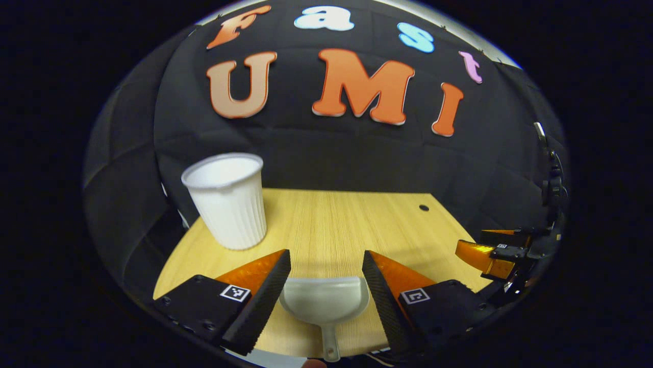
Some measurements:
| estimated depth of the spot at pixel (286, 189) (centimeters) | 51.5 |
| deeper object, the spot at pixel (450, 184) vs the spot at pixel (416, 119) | spot at pixel (450, 184) |
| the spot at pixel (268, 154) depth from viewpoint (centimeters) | 44.4 |
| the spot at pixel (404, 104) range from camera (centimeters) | 38.4 |
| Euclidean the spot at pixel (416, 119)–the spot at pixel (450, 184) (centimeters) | 37.8 |
